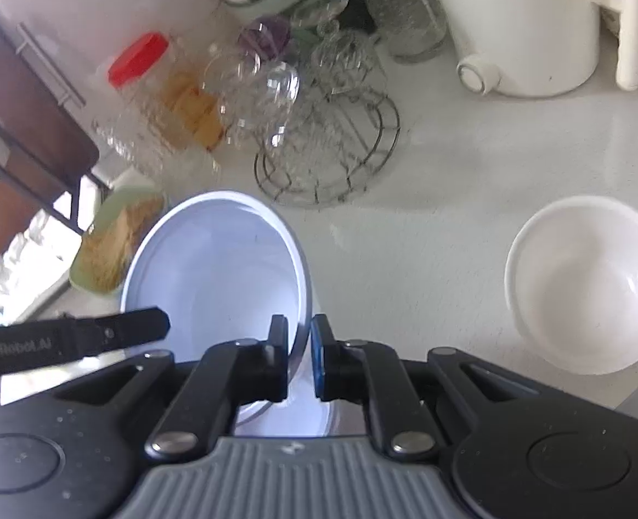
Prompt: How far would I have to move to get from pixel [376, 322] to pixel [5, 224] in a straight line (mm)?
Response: 560

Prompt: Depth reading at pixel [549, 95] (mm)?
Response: 325

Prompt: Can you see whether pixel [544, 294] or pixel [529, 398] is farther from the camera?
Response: pixel [544, 294]

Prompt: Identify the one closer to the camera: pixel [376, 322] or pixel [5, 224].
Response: pixel [376, 322]

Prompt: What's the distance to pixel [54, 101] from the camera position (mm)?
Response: 423

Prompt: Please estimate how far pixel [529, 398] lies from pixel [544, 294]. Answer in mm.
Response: 229

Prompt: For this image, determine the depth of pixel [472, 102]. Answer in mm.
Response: 370

